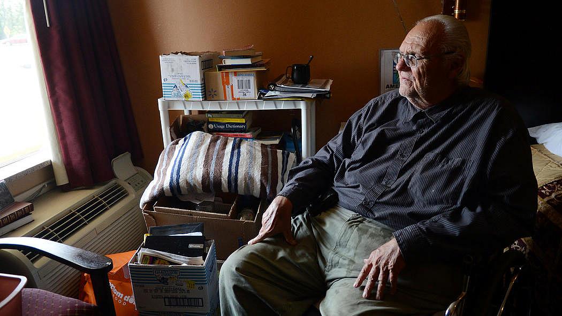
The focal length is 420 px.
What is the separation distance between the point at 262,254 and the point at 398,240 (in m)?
0.43

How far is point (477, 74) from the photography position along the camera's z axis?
223 cm

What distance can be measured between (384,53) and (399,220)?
1221 millimetres

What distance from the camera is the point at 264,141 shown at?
2150 mm

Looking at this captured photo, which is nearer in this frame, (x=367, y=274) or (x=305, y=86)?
(x=367, y=274)

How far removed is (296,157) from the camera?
7.05ft

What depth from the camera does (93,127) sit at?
219 cm

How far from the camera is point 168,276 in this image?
158cm

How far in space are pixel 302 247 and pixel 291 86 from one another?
2.84ft

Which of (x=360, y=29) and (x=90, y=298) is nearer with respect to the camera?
(x=90, y=298)

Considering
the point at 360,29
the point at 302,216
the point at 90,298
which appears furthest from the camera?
the point at 360,29

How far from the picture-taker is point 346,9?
7.36ft

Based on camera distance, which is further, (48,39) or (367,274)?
(48,39)

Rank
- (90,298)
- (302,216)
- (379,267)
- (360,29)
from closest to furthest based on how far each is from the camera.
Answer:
(379,267)
(302,216)
(90,298)
(360,29)

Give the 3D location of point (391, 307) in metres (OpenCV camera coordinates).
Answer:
(0.29, 0.40, 1.12)

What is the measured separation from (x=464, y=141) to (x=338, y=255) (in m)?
0.53

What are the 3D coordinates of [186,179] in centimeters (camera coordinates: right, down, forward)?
(-42, 10, 189)

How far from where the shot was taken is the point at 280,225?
4.71 ft

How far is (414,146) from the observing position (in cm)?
140

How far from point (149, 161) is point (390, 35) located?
64.8 inches

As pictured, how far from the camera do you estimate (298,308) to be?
4.19ft

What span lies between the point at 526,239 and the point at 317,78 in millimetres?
1287

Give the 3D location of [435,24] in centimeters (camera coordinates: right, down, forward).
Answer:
(49, -42, 133)
